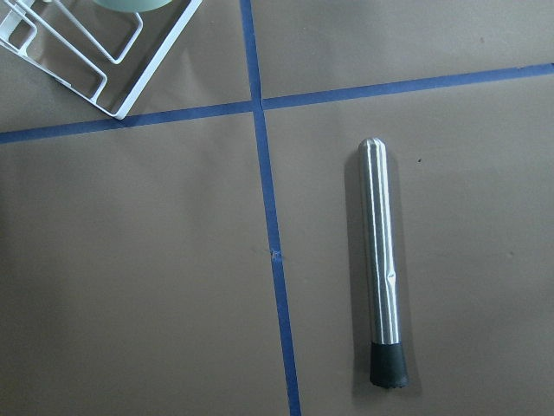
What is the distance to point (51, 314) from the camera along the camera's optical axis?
1.176ft

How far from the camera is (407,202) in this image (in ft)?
1.169

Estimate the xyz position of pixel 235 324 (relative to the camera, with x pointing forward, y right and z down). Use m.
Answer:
(0.357, -0.038, 0.101)

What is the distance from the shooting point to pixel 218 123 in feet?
1.177

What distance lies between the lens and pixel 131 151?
35.9cm

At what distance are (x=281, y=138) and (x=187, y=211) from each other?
10.6 centimetres

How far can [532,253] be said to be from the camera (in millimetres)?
354

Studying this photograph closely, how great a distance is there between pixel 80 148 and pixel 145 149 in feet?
0.194

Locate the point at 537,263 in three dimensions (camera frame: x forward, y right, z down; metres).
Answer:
(0.354, 0.229, 0.047)

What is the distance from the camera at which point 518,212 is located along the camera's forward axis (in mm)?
355

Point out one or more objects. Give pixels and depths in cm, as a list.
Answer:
- steel muddler (381, 261): 34.4 cm

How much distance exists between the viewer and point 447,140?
0.356 m

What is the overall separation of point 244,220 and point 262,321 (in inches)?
3.59

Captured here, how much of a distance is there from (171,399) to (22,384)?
13.5cm

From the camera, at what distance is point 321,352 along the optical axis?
355mm
